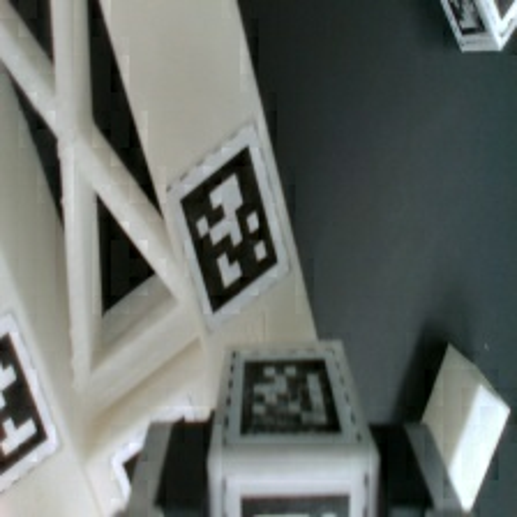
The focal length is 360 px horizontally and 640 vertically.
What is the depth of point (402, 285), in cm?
20.9
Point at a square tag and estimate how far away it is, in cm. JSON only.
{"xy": [229, 222], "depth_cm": 9.5}
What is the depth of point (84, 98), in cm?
10.3
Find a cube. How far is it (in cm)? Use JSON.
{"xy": [465, 418], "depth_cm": 19.2}
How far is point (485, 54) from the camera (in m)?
0.192
